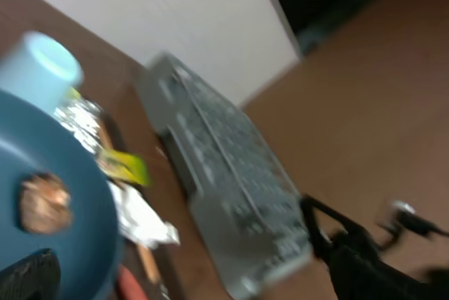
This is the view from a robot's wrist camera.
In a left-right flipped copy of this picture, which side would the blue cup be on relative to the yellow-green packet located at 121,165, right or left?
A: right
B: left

A

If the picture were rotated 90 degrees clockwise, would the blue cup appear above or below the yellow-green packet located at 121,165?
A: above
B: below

A

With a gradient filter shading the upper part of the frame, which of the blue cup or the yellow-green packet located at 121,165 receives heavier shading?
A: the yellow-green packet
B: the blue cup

B

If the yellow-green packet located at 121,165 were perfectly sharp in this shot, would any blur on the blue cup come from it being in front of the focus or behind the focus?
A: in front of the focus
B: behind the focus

A

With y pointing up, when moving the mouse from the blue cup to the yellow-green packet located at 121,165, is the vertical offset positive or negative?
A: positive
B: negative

B

